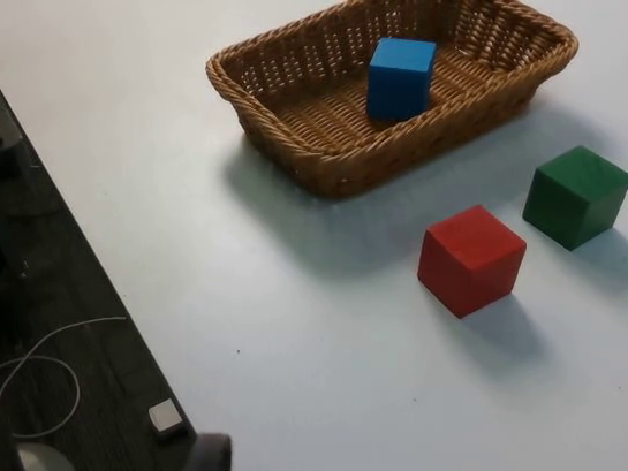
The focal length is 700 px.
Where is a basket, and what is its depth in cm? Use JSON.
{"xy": [330, 161], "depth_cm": 52.7}
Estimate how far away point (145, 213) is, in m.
0.591
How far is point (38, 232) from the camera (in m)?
1.650
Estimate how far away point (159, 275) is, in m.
0.541
